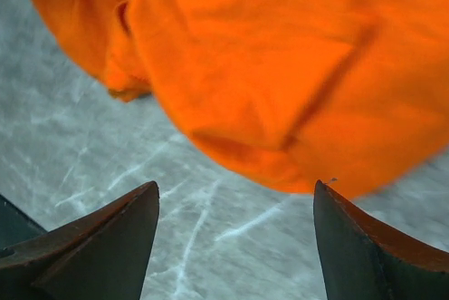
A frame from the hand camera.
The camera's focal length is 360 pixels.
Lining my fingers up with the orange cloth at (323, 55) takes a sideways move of 40mm to the right.
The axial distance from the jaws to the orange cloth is 56mm.
